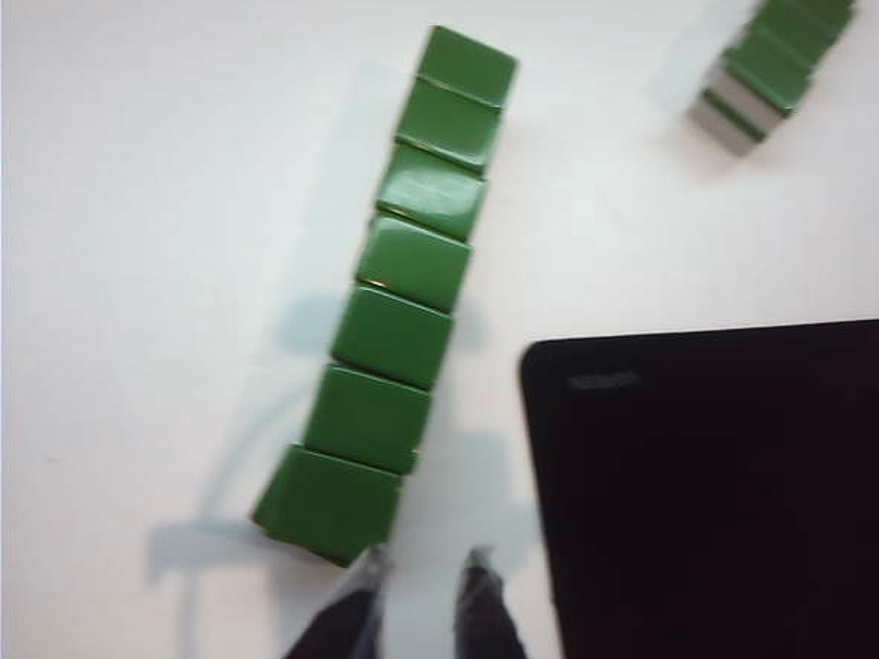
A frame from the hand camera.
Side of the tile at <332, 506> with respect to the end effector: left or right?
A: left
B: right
A
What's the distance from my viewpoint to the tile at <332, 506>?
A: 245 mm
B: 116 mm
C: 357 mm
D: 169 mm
A
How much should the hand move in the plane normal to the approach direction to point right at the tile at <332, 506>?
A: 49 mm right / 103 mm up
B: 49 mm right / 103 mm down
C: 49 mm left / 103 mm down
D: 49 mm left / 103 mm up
C
